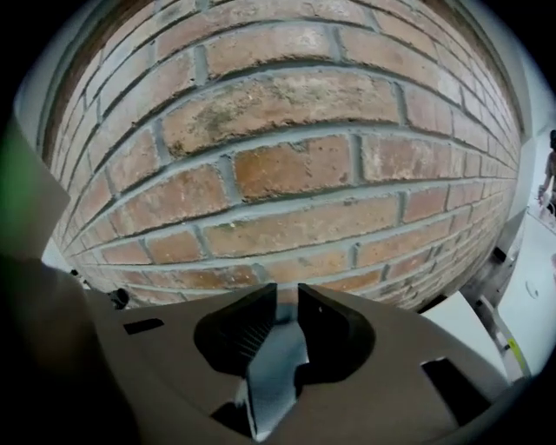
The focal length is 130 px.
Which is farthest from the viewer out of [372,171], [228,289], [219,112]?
[228,289]

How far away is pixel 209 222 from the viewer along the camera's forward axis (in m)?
0.128

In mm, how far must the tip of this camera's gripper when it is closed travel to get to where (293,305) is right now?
129

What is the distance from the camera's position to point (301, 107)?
86 mm

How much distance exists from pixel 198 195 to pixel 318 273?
0.561 ft

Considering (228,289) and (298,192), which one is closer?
(298,192)

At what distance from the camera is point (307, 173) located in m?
0.111

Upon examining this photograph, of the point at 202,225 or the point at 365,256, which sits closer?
the point at 202,225

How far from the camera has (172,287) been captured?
184mm

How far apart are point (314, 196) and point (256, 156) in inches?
2.50

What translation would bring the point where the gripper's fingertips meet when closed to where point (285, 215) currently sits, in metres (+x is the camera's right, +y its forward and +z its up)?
(0.007, 0.022, 0.059)

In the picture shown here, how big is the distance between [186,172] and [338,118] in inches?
5.73

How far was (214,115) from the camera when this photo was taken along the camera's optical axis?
8.4 cm

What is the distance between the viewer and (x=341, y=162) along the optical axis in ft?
0.352

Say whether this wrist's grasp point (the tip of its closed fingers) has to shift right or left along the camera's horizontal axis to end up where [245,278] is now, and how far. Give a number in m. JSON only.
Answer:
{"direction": "left", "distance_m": 0.048}

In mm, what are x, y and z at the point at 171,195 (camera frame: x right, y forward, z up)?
(-120, 112, 28)

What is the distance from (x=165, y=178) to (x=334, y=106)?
0.173 metres

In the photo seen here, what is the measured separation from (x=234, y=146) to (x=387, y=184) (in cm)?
15.5

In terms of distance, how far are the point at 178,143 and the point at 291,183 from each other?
0.371 ft

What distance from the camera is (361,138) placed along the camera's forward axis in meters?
0.097

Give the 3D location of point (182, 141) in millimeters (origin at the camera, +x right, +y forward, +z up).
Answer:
(-94, 90, 73)

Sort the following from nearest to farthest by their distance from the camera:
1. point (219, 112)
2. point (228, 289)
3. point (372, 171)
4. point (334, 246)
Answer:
1. point (219, 112)
2. point (372, 171)
3. point (334, 246)
4. point (228, 289)

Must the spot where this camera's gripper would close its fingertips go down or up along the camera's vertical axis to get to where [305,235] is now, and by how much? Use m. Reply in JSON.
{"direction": "up", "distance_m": 0.039}

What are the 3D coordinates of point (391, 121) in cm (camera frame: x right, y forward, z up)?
(10.4, 8.8, 9.9)

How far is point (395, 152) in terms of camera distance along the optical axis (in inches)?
4.00

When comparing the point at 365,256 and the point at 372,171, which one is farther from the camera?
the point at 365,256

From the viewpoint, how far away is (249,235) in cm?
13.7
